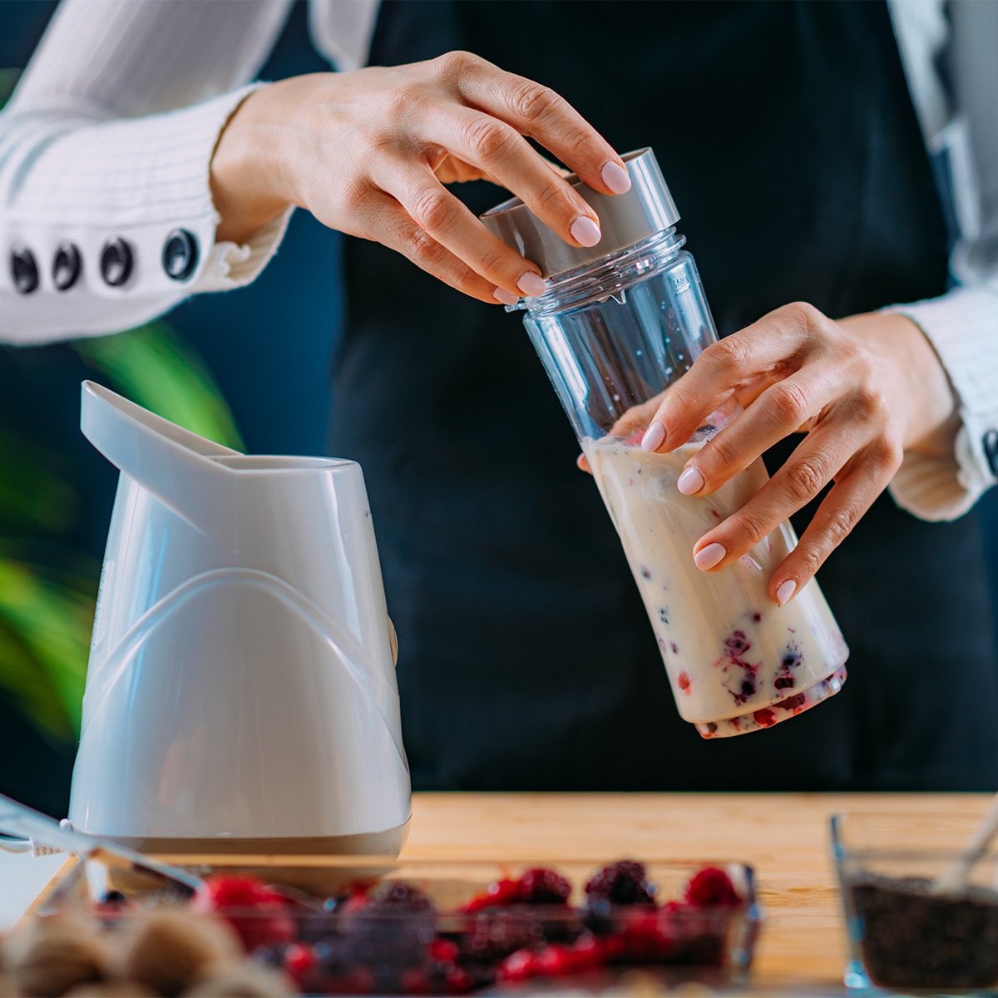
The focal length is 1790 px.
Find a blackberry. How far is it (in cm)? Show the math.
Pixel: (620, 884)
Endpoints: (585, 885), (653, 884)
Apparent size = √((653 - 585)² + (885 - 884)²) = 68 px
True size ≈ 2.3 cm
Depth = focal length · true size / apparent size = 1790 · 2.3 / 68 = 60.5 cm
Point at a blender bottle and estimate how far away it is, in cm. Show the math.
Pixel: (620, 368)
Endpoints: (573, 180), (768, 723)
Apparent size = √((768 - 573)² + (723 - 180)²) = 577 px
True size ≈ 22.8 cm
Depth = focal length · true size / apparent size = 1790 · 22.8 / 577 = 70.7 cm
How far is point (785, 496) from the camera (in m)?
0.71
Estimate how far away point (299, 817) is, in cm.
65.7
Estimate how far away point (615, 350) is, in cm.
70.0
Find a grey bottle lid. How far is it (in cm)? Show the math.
Pixel: (610, 213)
Endpoints: (506, 243), (672, 196)
Apparent size = √((672 - 506)² + (243 - 196)²) = 173 px
True size ≈ 6.4 cm
Depth = focal length · true size / apparent size = 1790 · 6.4 / 173 = 66.2 cm
